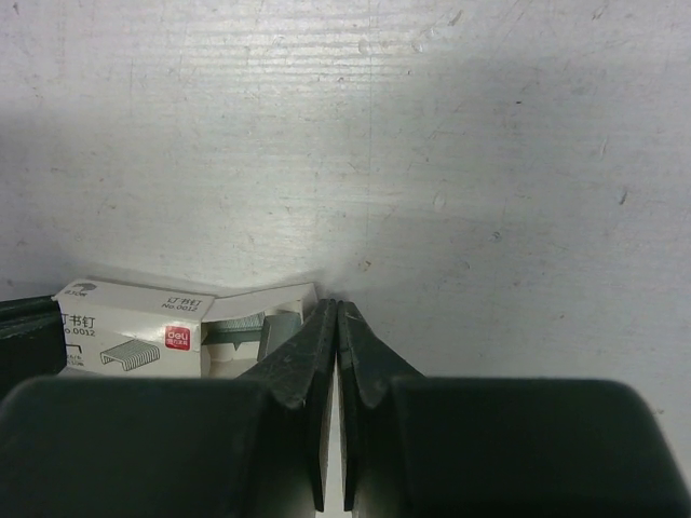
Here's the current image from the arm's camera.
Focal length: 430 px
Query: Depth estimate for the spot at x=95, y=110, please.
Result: 13.8 cm
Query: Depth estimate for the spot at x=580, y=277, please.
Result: 13.5 cm
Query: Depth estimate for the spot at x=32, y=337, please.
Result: 13.9 cm
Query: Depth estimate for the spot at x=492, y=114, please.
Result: 12.3 cm
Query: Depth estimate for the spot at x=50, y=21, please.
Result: 13.0 cm
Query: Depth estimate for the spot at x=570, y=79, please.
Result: 11.7 cm
